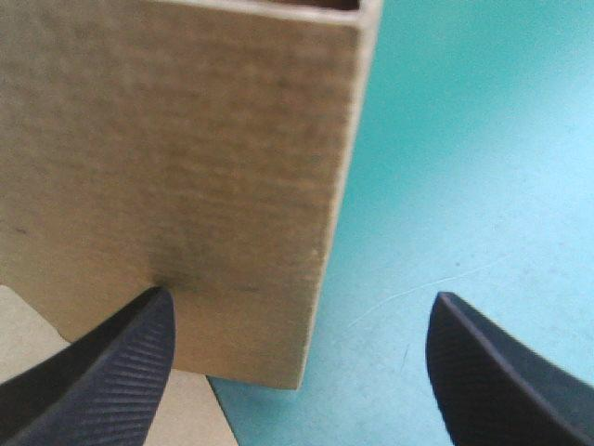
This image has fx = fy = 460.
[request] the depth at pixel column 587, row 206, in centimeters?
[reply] 25.9 cm
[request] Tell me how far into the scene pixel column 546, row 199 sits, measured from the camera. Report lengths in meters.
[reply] 0.262 m
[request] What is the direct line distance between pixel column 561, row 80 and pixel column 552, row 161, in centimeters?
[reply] 7.0 cm
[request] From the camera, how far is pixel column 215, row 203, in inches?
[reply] 3.5 in
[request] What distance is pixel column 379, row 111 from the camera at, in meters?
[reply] 0.296 m
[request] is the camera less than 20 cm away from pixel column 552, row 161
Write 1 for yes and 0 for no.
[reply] 0
